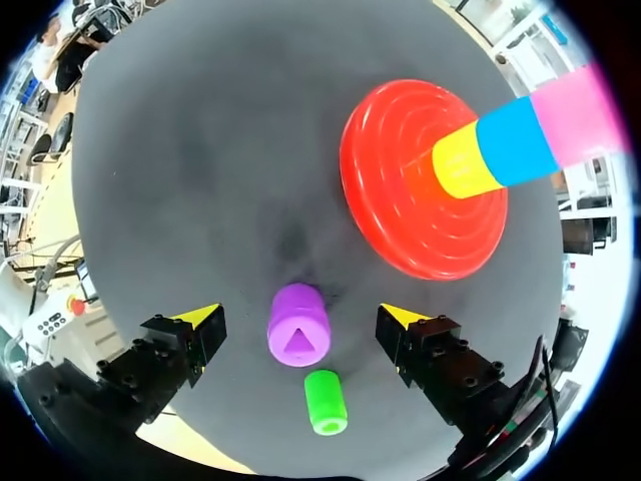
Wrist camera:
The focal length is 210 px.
Say the depth of the purple cylinder located at x=298, y=325.
1) 42.0 cm
2) 8.8 cm
3) 19.3 cm
2
From where this photo was taken, how far away is the spot at x=347, y=258?
1) 14.3 cm
2) 22.1 cm
1
How far off is the spot at x=206, y=222 from whoever took this picture?
1) 8.9 cm
2) 13.8 cm
3) 5.8 cm
4) 21.4 cm
2
Range to the spot at x=250, y=89?
1) 8.8 cm
2) 13.9 cm
2
Report the depth value at the spot at x=394, y=292.
1) 14.4 cm
2) 9.3 cm
3) 3.8 cm
4) 6.0 cm
1
Could you tell me how far apart the spot at x=301, y=414 and the spot at x=394, y=292 really are?
1) 14.0 cm
2) 44.0 cm
3) 24.8 cm
1
Which is further into the scene, the spot at x=301, y=414 or the spot at x=383, y=330?
1) the spot at x=301, y=414
2) the spot at x=383, y=330
1
Depth estimate for the spot at x=274, y=195, please.
1) 4.9 cm
2) 8.3 cm
3) 14.1 cm
4) 2.9 cm
3
